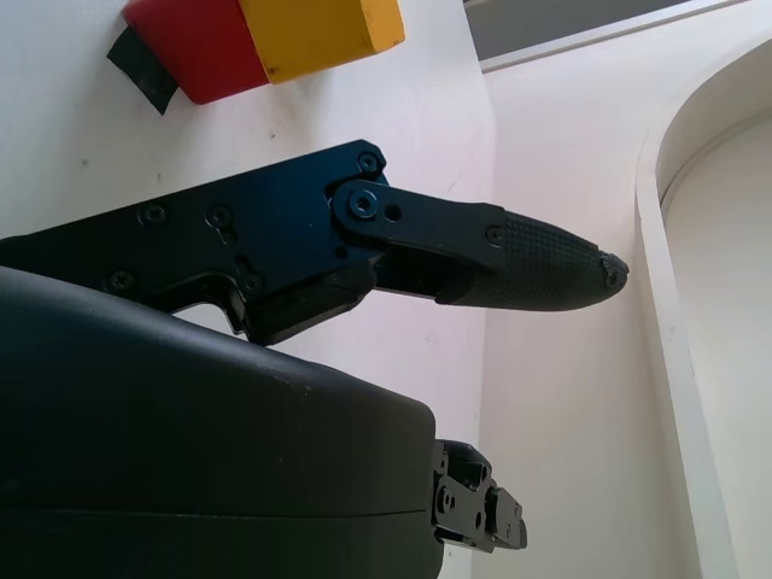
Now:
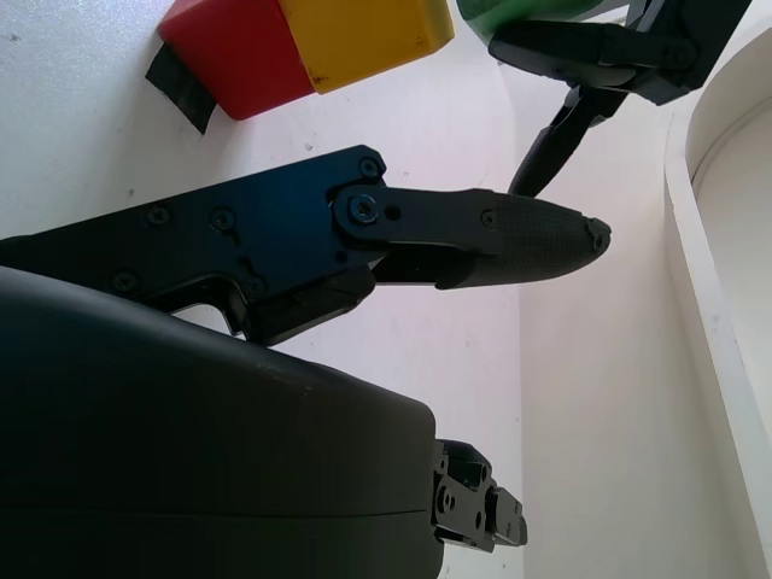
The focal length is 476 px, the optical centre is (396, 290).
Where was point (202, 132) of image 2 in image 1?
[161, 112]
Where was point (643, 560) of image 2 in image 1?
[590, 559]
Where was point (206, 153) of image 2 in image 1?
[166, 134]
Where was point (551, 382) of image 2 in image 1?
[516, 385]
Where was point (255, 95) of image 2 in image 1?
[215, 82]
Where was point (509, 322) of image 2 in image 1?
[476, 323]
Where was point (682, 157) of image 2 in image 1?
[651, 174]
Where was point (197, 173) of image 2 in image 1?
[154, 150]
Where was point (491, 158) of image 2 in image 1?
[468, 164]
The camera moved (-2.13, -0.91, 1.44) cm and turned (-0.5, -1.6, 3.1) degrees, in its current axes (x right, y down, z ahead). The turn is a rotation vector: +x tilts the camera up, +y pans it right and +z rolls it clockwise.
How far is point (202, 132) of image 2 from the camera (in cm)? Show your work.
Match in image 1: (161, 112)
Lens distortion: small
Without the rotation = (161, 112) rotated by (0.5, 1.6, -3.1) degrees = (167, 122)
Shift in x = 167 - 202 = -35 px
Pixels from centre = 167 - 396 = -229 px
Depth = (focal length * move right - pixels from centre * move ahead) / shift = (476 * (-2.13) - (-229) * 1.44) / (-35) = (-1013.88 - (-329.76)) / (-35) = -684.12 / (-35) = 19.5 cm
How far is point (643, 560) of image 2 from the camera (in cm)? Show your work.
Match in image 1: (590, 559)
Lens distortion: small
Without the rotation = (590, 559) rotated by (0.5, 1.6, -3.1) degrees = (619, 546)
Shift in x = 619 - 643 = -24 px
Pixels from centre = 619 - 396 = 223 px
Depth = (focal length * move right - pixels from centre * move ahead) / shift = (476 * (-2.13) - 223 * 1.44) / (-24) = (-1013.88 - 321.12) / (-24) = -1335 / (-24) = 55.6 cm
